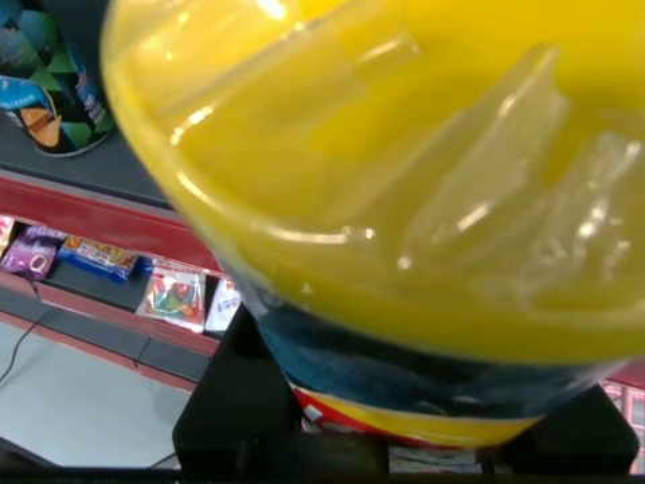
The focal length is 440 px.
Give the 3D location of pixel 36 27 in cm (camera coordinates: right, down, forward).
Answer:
(-18.1, -13.7, 28.9)

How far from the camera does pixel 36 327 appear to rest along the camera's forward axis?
1.237 m

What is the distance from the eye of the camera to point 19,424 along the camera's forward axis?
118.1cm

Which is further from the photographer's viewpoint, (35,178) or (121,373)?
(121,373)

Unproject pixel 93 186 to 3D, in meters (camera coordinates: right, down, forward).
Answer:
(-0.172, -0.042, 0.339)

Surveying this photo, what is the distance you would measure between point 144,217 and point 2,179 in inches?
5.55

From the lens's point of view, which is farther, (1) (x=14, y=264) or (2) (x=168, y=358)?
(2) (x=168, y=358)

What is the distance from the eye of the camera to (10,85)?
301 millimetres

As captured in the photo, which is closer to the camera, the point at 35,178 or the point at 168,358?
the point at 35,178

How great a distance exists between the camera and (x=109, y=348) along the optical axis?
1172 millimetres

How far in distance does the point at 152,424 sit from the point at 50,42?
103.4cm

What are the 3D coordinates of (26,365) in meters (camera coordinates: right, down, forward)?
(-0.812, 0.338, 1.247)

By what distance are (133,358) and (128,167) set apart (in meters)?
0.942

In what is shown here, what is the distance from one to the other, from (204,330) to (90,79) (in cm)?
46.5

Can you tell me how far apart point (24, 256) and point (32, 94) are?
0.654 metres

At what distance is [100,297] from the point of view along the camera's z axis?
780 millimetres

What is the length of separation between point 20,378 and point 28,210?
1.112 metres

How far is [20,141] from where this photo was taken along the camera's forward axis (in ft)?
1.255

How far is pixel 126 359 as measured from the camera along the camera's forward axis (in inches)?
45.41

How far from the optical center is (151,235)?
0.326m

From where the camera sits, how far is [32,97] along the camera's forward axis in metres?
0.312

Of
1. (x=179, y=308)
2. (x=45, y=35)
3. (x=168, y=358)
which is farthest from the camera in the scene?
(x=168, y=358)

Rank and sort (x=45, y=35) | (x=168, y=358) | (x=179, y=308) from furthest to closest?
(x=168, y=358) > (x=179, y=308) > (x=45, y=35)
